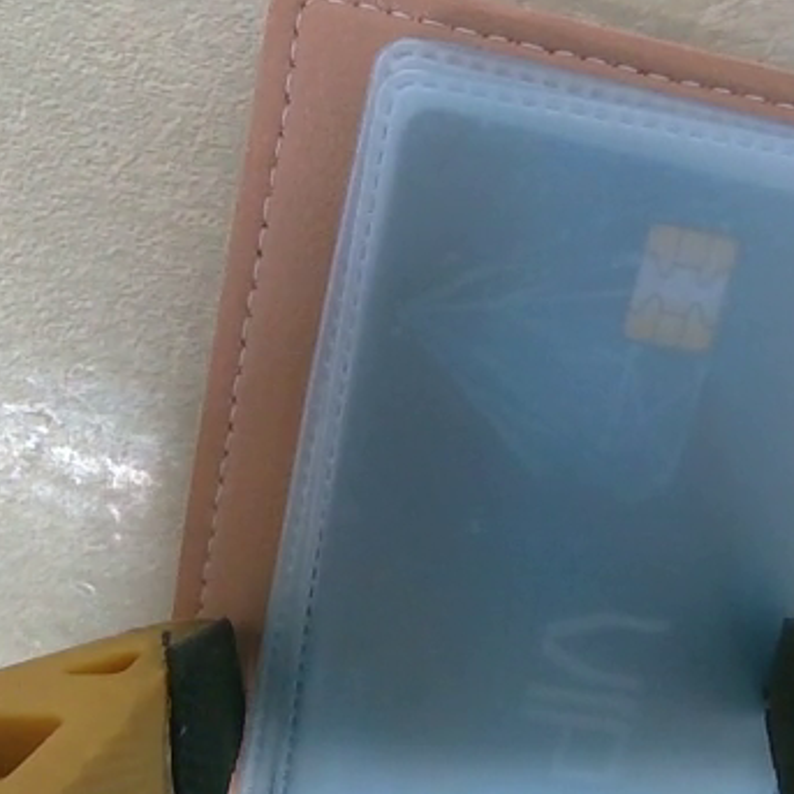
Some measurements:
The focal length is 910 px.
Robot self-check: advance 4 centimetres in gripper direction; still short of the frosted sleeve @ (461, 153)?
No
